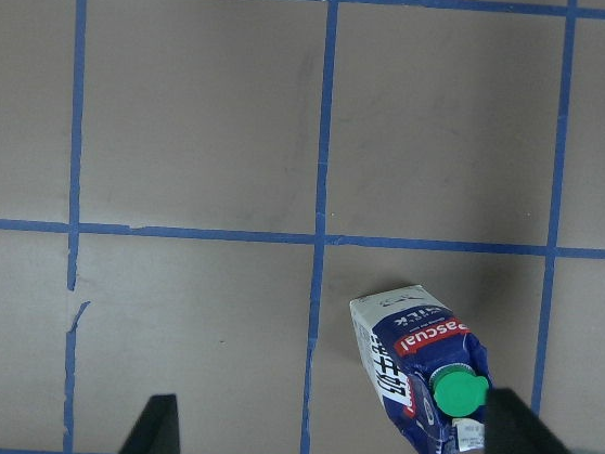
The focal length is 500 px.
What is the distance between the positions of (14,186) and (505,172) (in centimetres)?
49.0

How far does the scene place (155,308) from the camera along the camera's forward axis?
0.51m

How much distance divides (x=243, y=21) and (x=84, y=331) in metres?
0.35

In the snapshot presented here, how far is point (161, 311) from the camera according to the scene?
1.666 ft

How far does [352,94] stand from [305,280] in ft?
0.63

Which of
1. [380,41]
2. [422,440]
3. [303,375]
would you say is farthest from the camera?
[303,375]

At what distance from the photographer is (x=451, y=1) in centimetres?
48.6

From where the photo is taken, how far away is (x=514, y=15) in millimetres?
491

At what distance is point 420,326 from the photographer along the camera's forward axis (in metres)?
0.36

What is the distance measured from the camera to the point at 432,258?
51.3 cm

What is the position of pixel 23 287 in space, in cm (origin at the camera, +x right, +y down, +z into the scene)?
(-28.0, 6.1, 50.0)

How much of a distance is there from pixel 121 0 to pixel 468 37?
340 millimetres

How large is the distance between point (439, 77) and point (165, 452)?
1.484 feet

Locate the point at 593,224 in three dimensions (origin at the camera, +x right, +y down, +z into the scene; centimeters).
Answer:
(29.8, -0.2, 51.6)

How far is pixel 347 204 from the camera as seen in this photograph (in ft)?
1.66

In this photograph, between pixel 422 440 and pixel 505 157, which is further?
pixel 505 157

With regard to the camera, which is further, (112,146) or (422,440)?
(112,146)

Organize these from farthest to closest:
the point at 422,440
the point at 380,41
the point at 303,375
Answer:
the point at 303,375 → the point at 380,41 → the point at 422,440

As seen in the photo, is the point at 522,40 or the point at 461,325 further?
the point at 522,40

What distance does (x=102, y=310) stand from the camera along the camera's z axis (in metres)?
0.51

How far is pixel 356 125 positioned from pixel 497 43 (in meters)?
0.16

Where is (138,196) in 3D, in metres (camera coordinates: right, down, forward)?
(-0.163, -0.030, 0.495)

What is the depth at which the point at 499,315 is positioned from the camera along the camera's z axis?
0.52 m
